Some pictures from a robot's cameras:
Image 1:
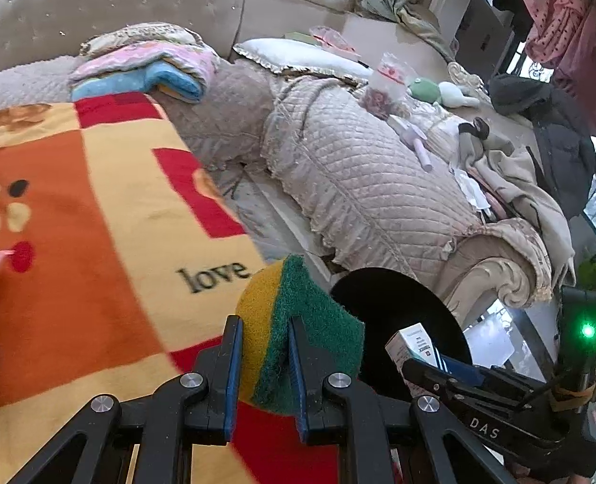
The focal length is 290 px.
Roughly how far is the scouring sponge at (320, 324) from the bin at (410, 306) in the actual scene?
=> 25.7 cm.
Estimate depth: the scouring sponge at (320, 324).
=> 13.1 cm.
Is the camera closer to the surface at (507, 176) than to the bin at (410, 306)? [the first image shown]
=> No.
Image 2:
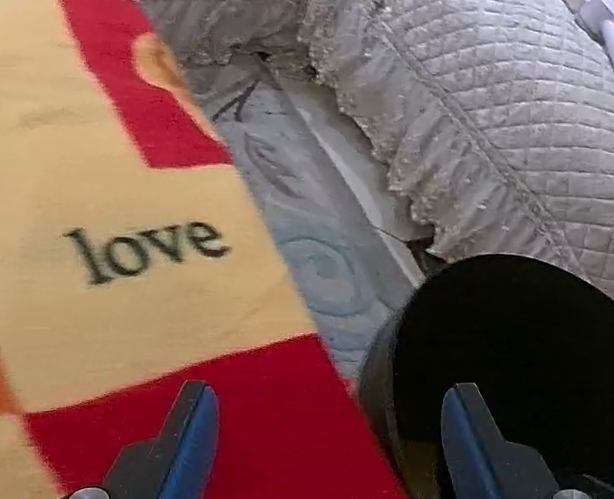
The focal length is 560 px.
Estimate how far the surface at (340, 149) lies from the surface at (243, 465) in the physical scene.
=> 94.4 cm.
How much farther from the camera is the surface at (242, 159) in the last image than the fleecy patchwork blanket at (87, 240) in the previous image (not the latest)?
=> 77.9 cm.
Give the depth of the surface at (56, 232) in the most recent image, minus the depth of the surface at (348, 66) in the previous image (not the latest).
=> -109.9 cm.
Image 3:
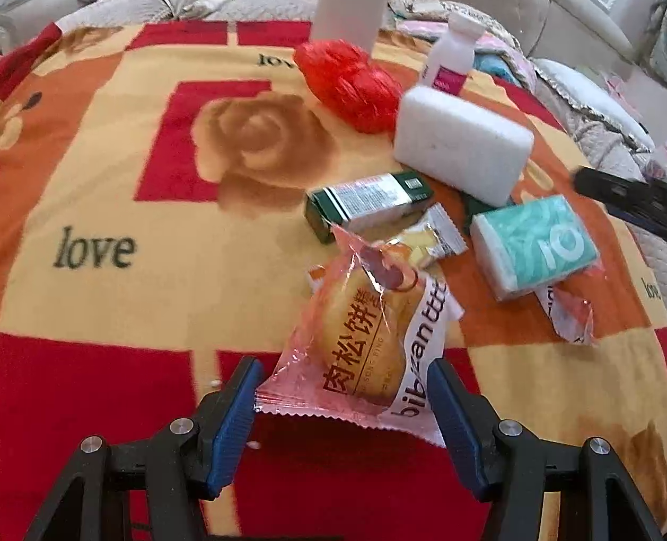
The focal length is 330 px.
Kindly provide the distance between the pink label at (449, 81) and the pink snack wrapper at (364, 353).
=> 31.1 cm.
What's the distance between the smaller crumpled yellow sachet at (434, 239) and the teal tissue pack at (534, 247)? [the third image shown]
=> 6.1 cm.
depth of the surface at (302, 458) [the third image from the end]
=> 14.8 cm.
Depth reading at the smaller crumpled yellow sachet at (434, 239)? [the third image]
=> 17.5 cm.
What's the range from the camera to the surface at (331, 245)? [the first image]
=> 94.6 cm.
